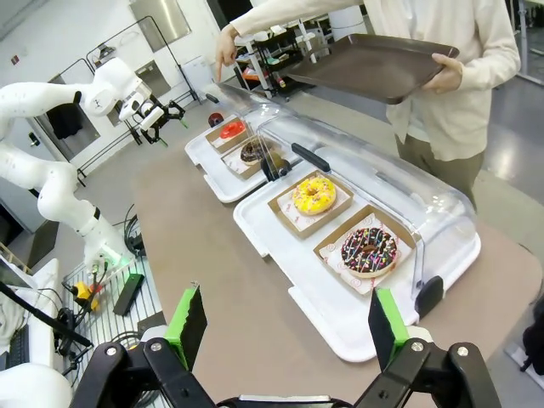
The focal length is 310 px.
Say the depth of the surface at 507,123. Answer in metres. Tell me briefly.
I'd estimate 1.76 m.
I wonder if the surface at 302,87 is further away from the camera than the surface at 458,136. True or false?
true
For this image, is the surface at 177,138 less than 7 m away from the camera? True or false?
true
How far away does the surface at 459,175 sit from the point where this was shot in metres? Tell me briefly.
0.82 m, roughly.
Please tell me the depth of the surface at 98,64 as seen from the camera. Answer in metres. Tell me briefly.
Depth: 3.19 m.
